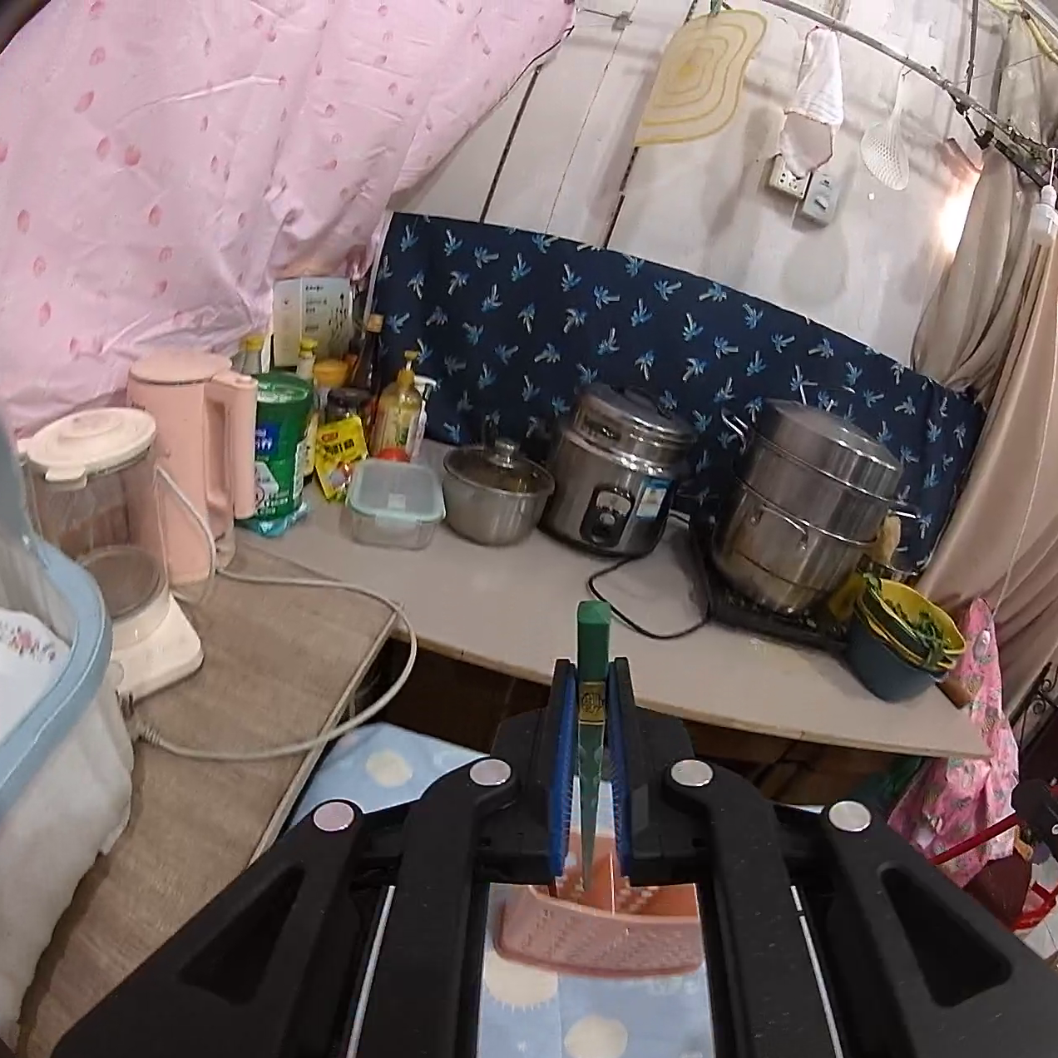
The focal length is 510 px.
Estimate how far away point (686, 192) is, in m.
0.932
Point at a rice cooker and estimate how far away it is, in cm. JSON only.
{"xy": [620, 483], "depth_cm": 82.1}
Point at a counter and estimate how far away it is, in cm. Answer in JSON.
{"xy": [724, 658], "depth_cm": 74.6}
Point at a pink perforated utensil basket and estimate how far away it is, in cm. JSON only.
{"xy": [603, 945], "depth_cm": 28.1}
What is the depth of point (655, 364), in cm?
100.5
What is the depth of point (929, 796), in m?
0.793
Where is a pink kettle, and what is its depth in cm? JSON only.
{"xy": [191, 467], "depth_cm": 40.8}
